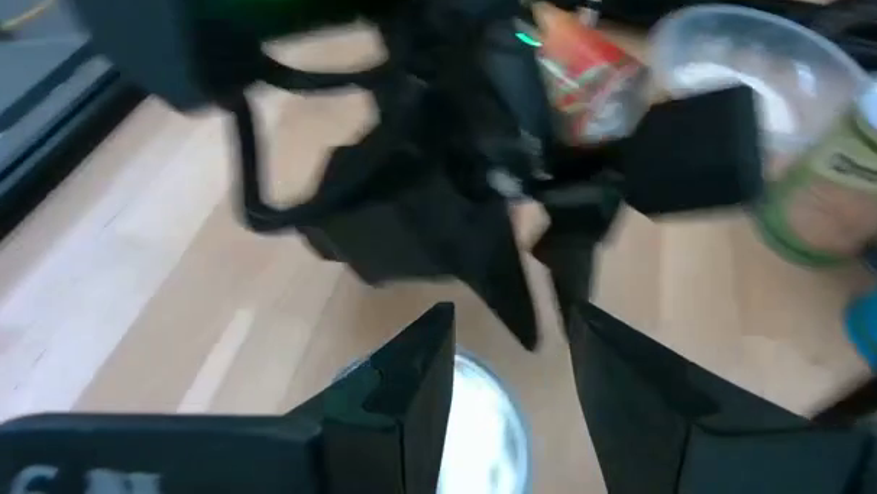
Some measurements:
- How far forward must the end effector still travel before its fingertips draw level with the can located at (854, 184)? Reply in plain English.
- Around 14.8 centimetres to go.
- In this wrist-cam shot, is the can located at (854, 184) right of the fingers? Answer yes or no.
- Yes
